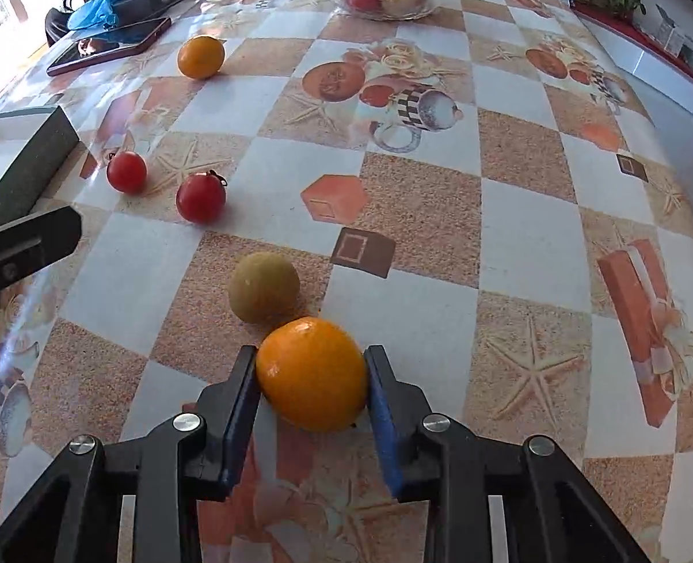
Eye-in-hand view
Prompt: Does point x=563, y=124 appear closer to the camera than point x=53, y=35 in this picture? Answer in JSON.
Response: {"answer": true}

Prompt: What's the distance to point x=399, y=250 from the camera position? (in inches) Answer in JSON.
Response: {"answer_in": 6.0}

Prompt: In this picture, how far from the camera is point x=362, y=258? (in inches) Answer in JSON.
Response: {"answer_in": 5.9}

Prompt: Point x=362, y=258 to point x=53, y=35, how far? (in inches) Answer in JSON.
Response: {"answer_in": 67.0}

